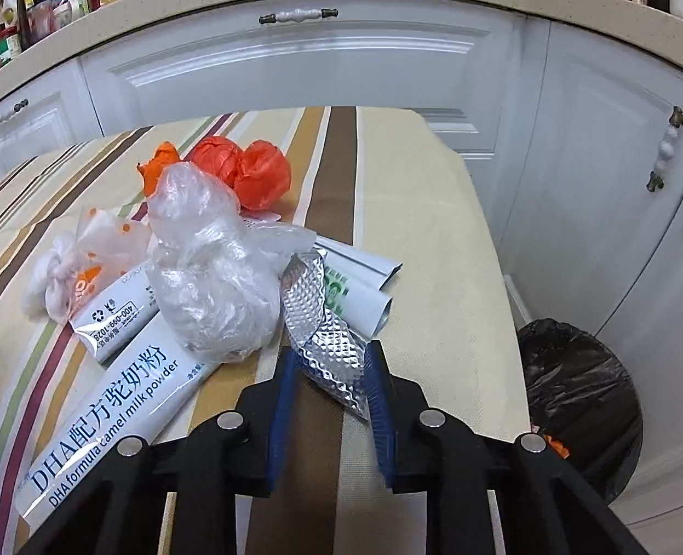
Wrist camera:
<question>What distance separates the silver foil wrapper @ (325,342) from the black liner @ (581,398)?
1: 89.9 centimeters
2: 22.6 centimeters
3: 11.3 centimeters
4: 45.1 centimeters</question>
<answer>4</answer>
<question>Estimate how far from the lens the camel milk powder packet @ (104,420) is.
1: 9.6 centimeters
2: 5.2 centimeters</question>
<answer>1</answer>
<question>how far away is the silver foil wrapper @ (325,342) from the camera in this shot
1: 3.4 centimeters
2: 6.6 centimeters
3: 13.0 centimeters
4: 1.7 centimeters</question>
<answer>3</answer>
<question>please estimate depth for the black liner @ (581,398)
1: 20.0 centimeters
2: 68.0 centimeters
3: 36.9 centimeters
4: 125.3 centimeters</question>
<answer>3</answer>
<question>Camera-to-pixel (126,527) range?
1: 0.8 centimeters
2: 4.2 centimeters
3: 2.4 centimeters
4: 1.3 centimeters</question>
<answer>2</answer>
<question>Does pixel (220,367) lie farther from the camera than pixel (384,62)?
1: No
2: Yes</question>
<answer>1</answer>
